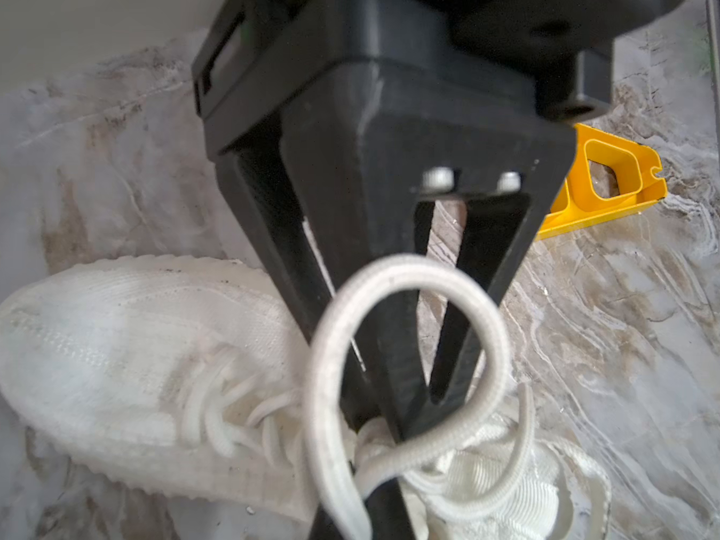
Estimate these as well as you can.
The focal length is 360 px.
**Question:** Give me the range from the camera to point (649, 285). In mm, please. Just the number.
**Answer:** 222

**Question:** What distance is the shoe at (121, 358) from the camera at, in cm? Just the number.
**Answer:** 13.6

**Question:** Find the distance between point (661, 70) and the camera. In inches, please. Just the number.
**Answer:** 10.9

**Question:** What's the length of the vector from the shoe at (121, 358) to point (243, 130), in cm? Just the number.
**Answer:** 10.7

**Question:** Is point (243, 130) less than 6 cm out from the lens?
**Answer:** No.

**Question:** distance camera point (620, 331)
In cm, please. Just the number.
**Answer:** 21.1

